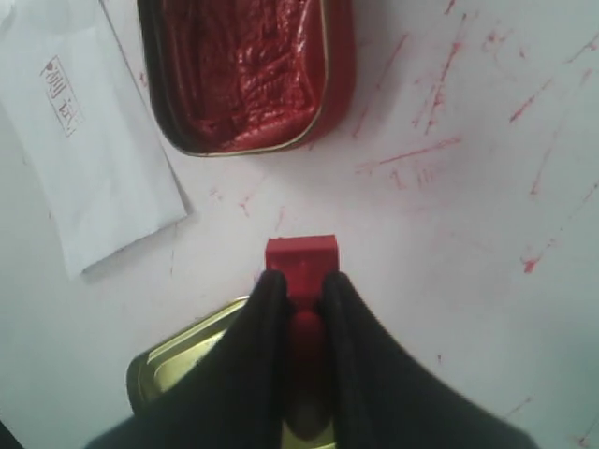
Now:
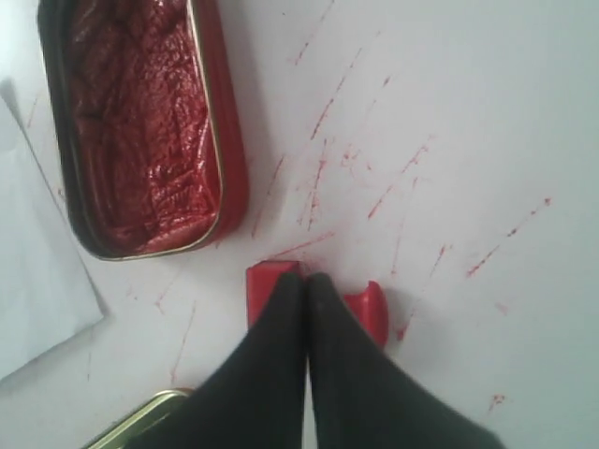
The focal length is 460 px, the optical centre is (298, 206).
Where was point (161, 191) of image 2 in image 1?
[252, 79]
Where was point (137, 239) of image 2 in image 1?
[223, 134]
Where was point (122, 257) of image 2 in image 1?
[207, 153]
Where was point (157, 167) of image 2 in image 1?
[248, 50]
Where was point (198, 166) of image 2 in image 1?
[298, 48]
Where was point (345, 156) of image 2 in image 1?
[490, 38]
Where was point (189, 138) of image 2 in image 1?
[287, 13]
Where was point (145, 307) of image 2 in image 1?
[229, 208]
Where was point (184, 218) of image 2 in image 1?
[277, 112]
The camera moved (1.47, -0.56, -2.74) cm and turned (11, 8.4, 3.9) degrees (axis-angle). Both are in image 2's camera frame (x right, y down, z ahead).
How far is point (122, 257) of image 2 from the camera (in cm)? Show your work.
Match in image 1: (207, 153)
Lens distortion: small
Corrected for the turn = (207, 153) rotated by (-11, -8.4, -3.9) degrees = (134, 250)
Disparity in x = 134 - 122 = 12 px
Pixels from centre = 134 - 298 = -164 px
Depth = (focal length × move right - pixels from centre × move ahead) / disparity = (460 × 1.47 - (-164) × (-2.74)) / 12 = (676.2 - 449.36) / 12 = 226.84 / 12 = 18.9 cm
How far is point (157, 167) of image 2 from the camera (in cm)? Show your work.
Match in image 1: (248, 50)
Lens distortion: small
Corrected for the turn = (248, 50) rotated by (-11, -8.4, -3.9) degrees = (174, 147)
Disparity in y = 147 - 167 = -20 px
Pixels from centre = 147 - 206 = -59 px
Depth = (focal length × move down - pixels from centre × move ahead) / disparity = (460 × (-0.56) - (-59) × (-2.74)) / (-20) = (-257.6 - 161.66) / (-20) = -419.26 / (-20) = 21.0 cm
